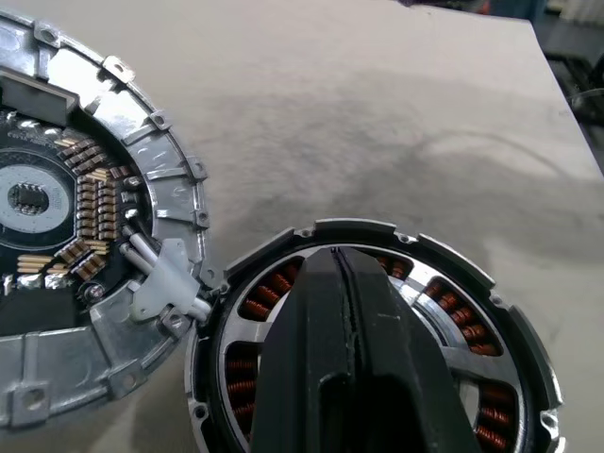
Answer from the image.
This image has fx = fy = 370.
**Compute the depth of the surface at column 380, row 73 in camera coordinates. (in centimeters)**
It's about 27 cm away.

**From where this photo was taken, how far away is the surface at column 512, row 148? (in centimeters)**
Maybe 21 cm.

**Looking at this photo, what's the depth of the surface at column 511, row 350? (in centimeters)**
Somewhere near 11 cm.

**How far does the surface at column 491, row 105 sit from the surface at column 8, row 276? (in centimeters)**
Roughly 27 cm.

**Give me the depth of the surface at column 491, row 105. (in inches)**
10 in or so.

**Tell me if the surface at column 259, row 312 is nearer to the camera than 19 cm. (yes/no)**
Yes.

